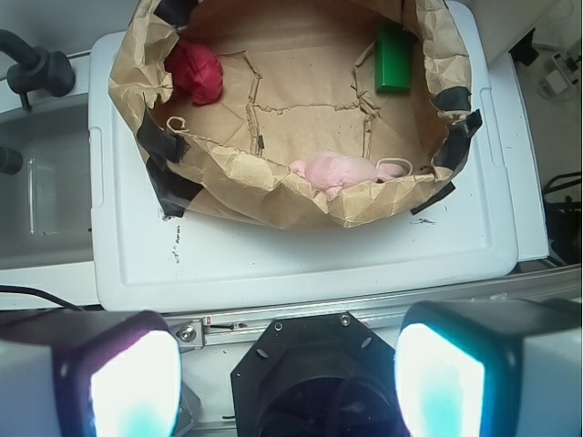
Question: What depth would a depth sensor at the camera report for the bunny at [338, 170]? Use centimeters. Round it. Write numbers in words.
Answer: twenty-six centimetres

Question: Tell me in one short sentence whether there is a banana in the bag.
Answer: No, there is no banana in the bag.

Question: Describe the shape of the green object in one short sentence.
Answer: The green object is a rectangular block.

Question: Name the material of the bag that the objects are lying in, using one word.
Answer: Paper

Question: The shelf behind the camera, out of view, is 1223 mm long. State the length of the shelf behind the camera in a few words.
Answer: 1223 mm

